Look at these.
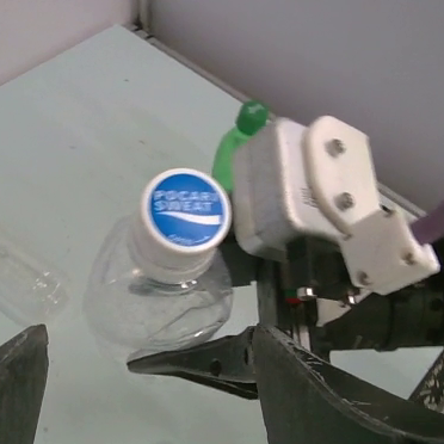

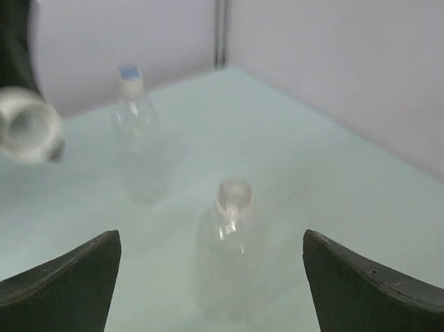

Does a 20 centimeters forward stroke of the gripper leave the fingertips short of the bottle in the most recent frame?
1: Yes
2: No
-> 2: No
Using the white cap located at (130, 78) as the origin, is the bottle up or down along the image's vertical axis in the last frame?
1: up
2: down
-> 2: down
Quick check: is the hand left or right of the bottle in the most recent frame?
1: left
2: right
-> 1: left
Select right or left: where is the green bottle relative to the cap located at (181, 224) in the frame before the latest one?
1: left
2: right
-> 2: right
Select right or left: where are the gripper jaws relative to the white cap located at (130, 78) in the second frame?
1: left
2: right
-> 2: right
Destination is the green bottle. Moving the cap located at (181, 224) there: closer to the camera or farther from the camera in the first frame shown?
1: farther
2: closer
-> 1: farther
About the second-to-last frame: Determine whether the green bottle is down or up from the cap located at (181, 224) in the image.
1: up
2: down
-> 1: up
